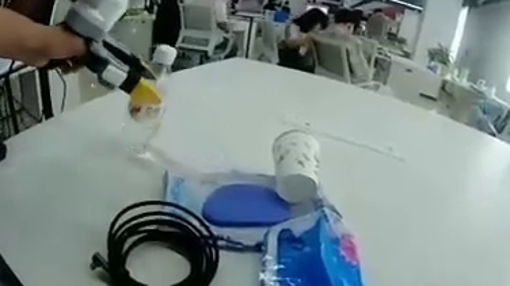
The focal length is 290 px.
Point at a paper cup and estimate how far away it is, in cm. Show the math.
Pixel: (295, 149)
Edge pixels: (296, 130), (296, 202)
Size in the image = 202 − 130 = 72 px
Actual size ≈ 9.9 cm
Distance = focal length × actual size / size in the image = 290 × 9.9 / 72 = 39.9 cm
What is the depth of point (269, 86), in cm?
89.1
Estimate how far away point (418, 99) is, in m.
2.946
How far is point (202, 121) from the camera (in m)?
0.582
